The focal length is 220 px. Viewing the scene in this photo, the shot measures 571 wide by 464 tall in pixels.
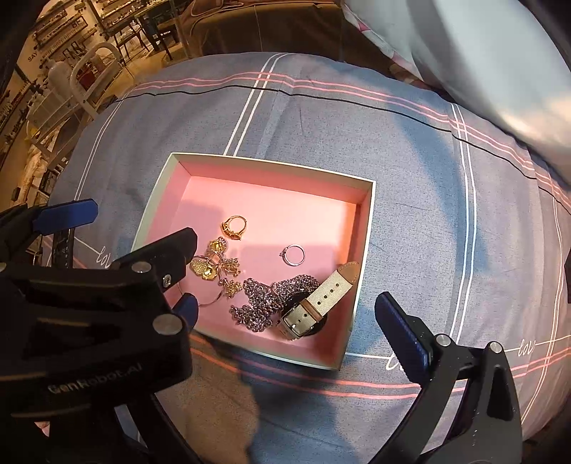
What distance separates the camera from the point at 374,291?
18.5 cm

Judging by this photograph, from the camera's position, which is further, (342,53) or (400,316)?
(342,53)

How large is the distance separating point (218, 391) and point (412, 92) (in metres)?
0.456

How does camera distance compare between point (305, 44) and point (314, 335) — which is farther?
point (305, 44)

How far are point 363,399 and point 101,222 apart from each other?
0.393 m

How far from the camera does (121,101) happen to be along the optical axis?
0.294 m

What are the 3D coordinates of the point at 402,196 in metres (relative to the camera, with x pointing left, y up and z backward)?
(-0.124, 0.037, -0.206)

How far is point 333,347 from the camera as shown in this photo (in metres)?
0.161

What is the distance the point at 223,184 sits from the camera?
0.230 meters

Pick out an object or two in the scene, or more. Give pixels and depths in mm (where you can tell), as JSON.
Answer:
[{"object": "silver chain", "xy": [264, 300]}, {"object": "small silver ring", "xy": [293, 254]}, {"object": "gold ring", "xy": [235, 226]}, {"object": "silver bangle", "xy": [211, 268]}, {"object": "pink-lined box", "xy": [333, 223], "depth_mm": 207}, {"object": "cream strap", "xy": [318, 303], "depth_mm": 134}]

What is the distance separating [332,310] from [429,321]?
104mm

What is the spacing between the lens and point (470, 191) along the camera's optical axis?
202mm

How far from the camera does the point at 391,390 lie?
0.502ft

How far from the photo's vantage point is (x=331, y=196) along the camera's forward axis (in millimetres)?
210

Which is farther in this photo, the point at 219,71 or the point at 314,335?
the point at 219,71

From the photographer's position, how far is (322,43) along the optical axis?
26.46 inches

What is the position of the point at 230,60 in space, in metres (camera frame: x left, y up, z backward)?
(0.100, 0.312, -0.304)

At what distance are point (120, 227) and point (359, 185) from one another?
11.27 inches
